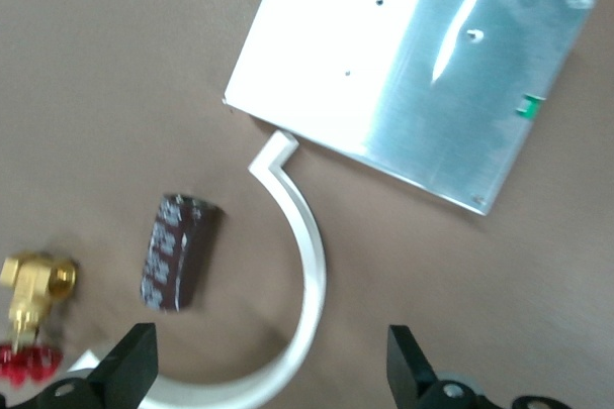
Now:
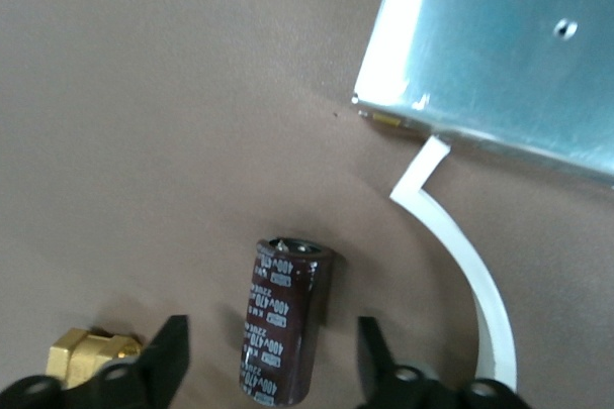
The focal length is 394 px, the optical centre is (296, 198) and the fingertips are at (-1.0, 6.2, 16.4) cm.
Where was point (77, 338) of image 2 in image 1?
[27, 255]
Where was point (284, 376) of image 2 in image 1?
[169, 287]
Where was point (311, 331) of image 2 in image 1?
[191, 259]
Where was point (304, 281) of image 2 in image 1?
[188, 222]
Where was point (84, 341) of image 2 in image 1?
[32, 259]
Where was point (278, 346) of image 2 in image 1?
[166, 265]
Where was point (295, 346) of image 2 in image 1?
[178, 266]
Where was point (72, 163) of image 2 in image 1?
[39, 124]
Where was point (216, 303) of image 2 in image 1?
[131, 237]
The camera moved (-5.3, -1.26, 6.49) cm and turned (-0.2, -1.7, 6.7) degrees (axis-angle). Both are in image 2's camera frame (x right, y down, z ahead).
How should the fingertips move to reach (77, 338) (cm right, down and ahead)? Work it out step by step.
In image 1: (27, 255)
Lens distortion: small
With the camera's turn undone = (27, 255) rotated by (0.2, 1.7, -6.7) degrees = (52, 282)
Parallax in y = 282 - 338 = -56 px
Pixels from centre = 282 - 198 = 84 px
Depth = (focal length · move down - pixels from centre · move ahead) / parallax = (394 · (-1.26) - 84 · 6.49) / (-56) = (-496.44 - 545.16) / (-56) = -1041.6 / (-56) = 18.6 cm
Right of the camera ≈ -10.5 cm
Down from the camera ≈ 6.7 cm
From the fingertips = (right, down, depth) - fingertips = (-10.5, 6.7, 18.6) - (-1.0, 6.2, 16.4) = (-9.5, 0.5, 2.2) cm
Is that point where the fingertips would close? no
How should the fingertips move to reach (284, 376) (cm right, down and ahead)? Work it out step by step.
In image 1: (169, 287)
Lens distortion: small
With the camera's turn undone = (169, 287) rotated by (0.2, 1.7, -6.7) degrees = (193, 298)
Parallax in x = 193 - 284 = -91 px
Pixels from centre = 193 - 296 = -103 px
Depth = (focal length · move right - pixels from centre · move ahead) / parallax = (394 · (-5.3) - (-103) · 6.49) / (-91) = (-2088.2 - (-668.47)) / (-91) = -1419.73 / (-91) = 15.6 cm
Right of the camera = (x - centre x) · depth / focal length = (284 - 296) · 15.6 / 394 = -0.5 cm
Down from the camera = (y - centre y) · depth / focal length = (376 - 198) · 15.6 / 394 = 7.0 cm
From the fingertips = (right, down, depth) - fingertips = (-0.5, 7.0, 15.6) - (-1.0, 6.2, 16.4) = (0.5, 0.8, -0.8) cm
Is that point where the fingertips would close? yes
